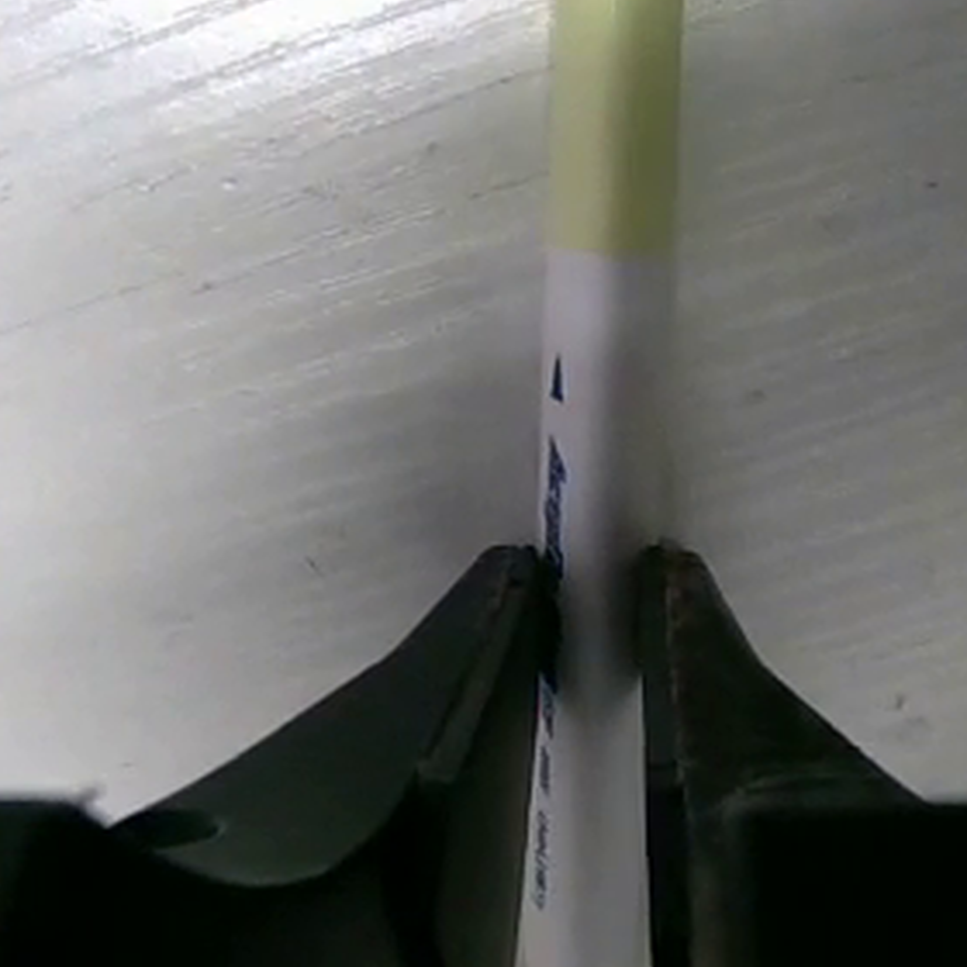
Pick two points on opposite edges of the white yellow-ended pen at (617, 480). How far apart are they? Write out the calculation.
Actual span ≈ 1.3 cm
Endpoints: (542, 477), (666, 482)
Apparent span = √((666 - 542)² + (482 - 477)²) = 124 px
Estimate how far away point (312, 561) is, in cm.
14.9
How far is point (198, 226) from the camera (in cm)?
13.8
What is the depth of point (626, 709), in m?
0.155
